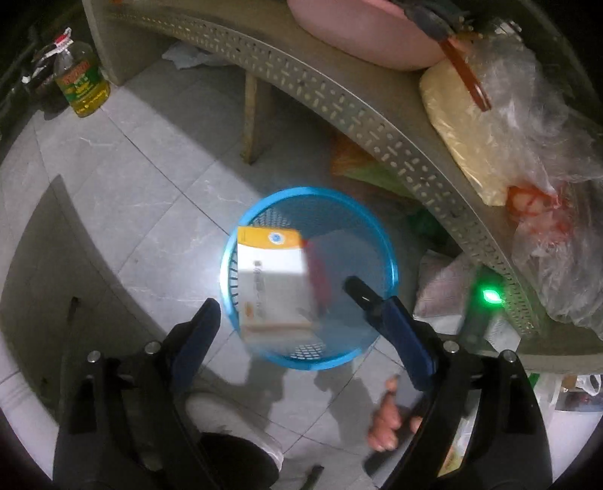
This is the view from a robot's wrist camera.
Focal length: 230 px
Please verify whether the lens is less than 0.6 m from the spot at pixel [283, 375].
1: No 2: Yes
2
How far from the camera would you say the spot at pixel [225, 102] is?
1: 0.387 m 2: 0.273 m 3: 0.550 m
3
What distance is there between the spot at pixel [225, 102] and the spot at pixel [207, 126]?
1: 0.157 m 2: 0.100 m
2
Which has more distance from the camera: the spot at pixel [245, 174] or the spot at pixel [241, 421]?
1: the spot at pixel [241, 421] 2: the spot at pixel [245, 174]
2
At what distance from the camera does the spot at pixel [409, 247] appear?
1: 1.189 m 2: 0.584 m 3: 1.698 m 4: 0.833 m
2
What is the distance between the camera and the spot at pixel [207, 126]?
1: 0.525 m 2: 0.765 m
1
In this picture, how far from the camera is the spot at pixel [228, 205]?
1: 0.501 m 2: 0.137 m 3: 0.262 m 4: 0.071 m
1
